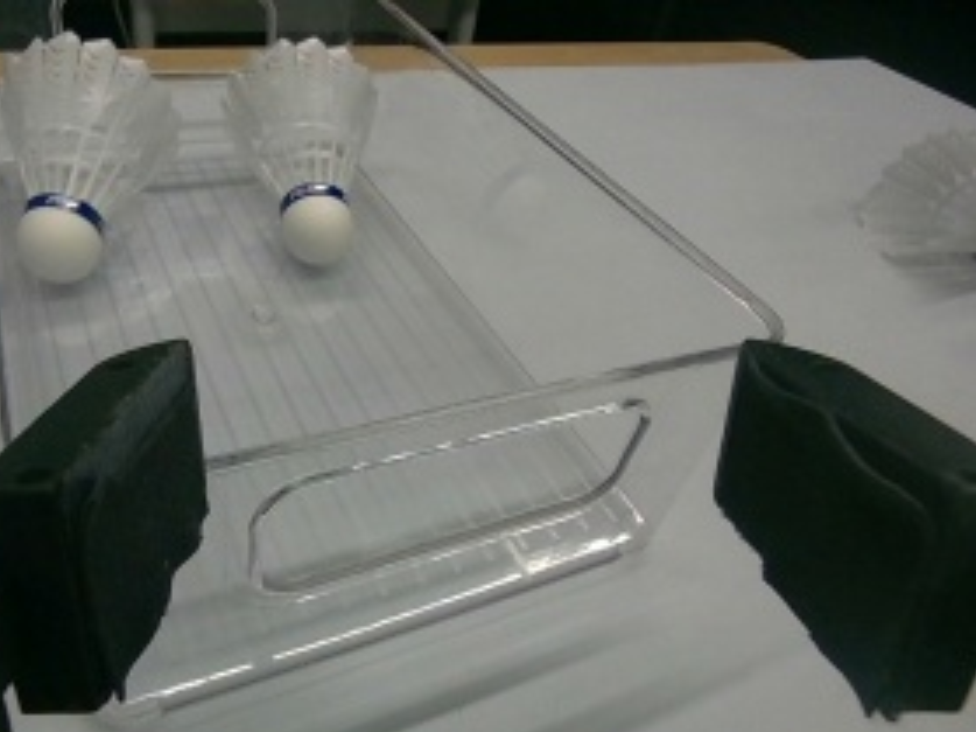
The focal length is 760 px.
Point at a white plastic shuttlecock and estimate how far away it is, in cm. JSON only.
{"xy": [85, 110], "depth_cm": 25.5}
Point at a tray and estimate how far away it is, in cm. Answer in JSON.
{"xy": [449, 383], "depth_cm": 25.5}
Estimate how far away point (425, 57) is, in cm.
27.9
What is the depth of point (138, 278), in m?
0.27
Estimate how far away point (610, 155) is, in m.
0.42
